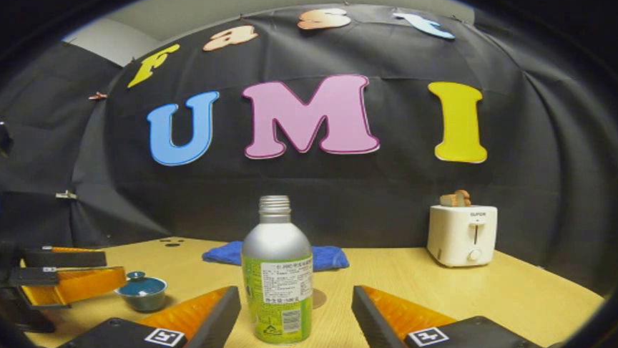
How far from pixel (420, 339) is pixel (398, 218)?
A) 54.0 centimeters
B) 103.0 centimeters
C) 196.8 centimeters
A

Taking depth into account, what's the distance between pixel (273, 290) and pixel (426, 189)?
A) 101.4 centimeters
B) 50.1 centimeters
B

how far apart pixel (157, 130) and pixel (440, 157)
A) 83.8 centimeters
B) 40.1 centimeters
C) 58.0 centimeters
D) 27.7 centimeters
A

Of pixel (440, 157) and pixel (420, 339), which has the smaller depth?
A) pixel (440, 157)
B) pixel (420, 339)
B

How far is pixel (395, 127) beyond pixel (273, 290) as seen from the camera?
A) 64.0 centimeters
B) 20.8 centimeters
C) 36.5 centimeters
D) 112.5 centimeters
C

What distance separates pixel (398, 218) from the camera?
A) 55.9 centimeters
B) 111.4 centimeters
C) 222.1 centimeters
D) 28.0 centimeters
A

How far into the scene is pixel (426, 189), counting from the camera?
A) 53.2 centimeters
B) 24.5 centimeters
A

